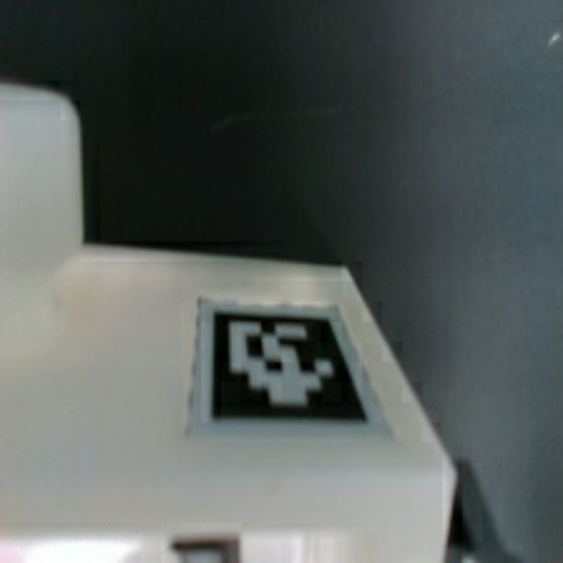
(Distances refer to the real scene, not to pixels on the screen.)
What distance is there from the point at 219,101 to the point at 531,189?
0.233ft

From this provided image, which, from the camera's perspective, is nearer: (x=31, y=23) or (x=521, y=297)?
(x=31, y=23)

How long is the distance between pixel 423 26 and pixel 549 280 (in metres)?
0.048

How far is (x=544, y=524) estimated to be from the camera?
4.34 inches

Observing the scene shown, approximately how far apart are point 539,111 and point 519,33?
0.037 feet

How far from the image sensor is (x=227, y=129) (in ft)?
0.261

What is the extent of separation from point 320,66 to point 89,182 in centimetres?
4.7

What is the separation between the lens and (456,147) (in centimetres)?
8.7

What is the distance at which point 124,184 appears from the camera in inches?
3.10

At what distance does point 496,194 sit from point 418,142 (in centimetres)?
2.1

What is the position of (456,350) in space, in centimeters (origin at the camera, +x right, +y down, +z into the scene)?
(4.1, 1.0, 9.6)

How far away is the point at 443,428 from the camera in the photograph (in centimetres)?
9.9

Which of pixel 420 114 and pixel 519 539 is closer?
pixel 420 114

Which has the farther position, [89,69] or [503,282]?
[503,282]

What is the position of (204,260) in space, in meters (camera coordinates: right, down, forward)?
(-0.017, -0.002, 0.083)

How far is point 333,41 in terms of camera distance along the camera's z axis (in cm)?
7.9

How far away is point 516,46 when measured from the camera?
8.5cm

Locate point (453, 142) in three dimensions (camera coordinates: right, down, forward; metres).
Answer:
(0.037, -0.017, 0.087)

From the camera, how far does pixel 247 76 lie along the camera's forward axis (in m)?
0.078

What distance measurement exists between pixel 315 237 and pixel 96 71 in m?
0.047

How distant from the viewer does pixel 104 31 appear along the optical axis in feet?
0.241
